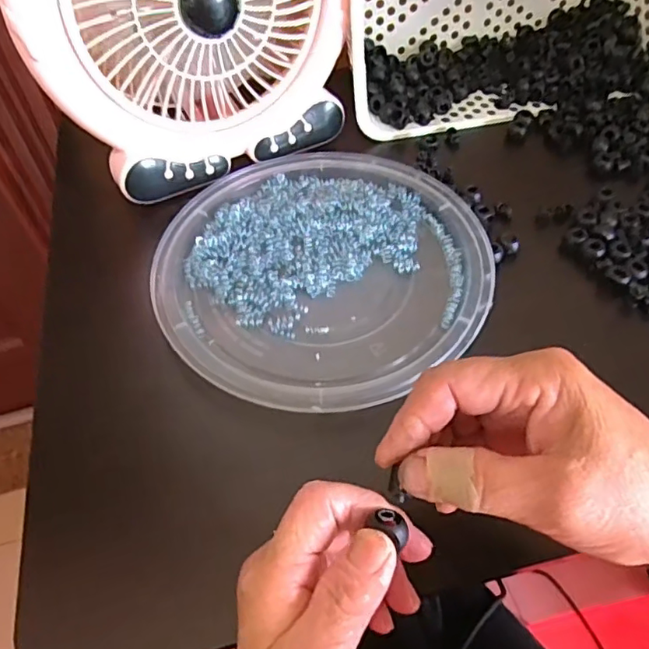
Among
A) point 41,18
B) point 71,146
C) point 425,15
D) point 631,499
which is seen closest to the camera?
point 631,499

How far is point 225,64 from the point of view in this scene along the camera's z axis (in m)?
0.423

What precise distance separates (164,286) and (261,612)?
9.90 inches

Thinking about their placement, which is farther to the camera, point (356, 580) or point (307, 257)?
point (307, 257)

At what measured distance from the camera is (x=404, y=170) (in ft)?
1.541

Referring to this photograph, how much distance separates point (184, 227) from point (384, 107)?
218 mm

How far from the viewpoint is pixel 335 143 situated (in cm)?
50.8

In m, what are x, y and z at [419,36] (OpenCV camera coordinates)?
(0.096, -0.292, 0.574)

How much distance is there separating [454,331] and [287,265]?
13.0cm

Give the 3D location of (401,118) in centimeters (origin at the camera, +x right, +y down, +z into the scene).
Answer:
(6.9, -18.6, 51.2)

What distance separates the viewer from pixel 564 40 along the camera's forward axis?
0.569 metres

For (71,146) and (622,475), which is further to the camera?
(71,146)

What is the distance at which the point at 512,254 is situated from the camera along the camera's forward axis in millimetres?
430

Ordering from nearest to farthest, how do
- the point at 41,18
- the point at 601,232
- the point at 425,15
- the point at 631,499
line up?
the point at 631,499 < the point at 41,18 < the point at 601,232 < the point at 425,15

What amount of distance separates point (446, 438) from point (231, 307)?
0.641 feet

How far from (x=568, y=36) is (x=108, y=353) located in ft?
1.787

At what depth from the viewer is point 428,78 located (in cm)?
55.0

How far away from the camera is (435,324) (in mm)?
386

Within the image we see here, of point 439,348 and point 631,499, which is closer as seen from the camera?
point 631,499

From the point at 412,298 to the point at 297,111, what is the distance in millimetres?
199

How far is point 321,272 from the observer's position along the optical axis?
1.358 ft

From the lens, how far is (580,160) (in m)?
0.499

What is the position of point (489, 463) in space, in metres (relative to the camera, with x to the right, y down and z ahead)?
(0.061, 0.051, 0.208)
